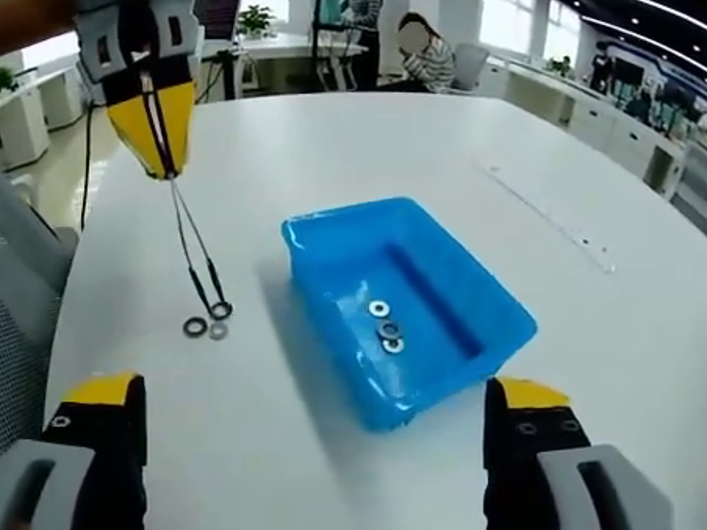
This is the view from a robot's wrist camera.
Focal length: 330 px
camera-to-pixel (210, 218) distance (m) = 0.33
measured distance pixel (118, 200) to pixel (491, 163) (m) = 0.58
far object pixel (527, 100) vs pixel (118, 200) = pixel (527, 100)
pixel (172, 85) camera distance (m) = 0.14
depth difference (pixel (465, 296) farther than pixel (521, 436)) (m) = 0.17
